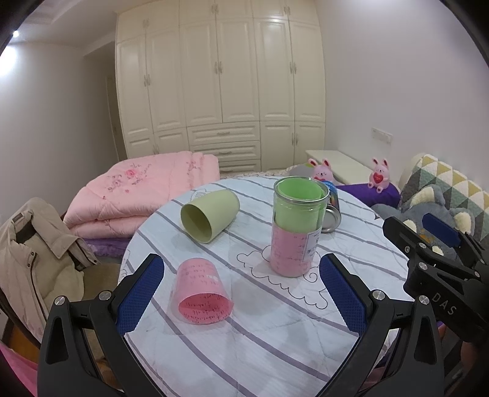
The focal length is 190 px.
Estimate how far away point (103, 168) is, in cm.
259.0
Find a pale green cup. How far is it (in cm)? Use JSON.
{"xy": [211, 214], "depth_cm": 31.1}
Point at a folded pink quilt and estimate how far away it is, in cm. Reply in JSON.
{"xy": [144, 188], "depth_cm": 92.1}
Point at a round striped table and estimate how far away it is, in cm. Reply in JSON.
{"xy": [275, 329], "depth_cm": 18.3}
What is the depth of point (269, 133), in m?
1.975
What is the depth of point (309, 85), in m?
1.719
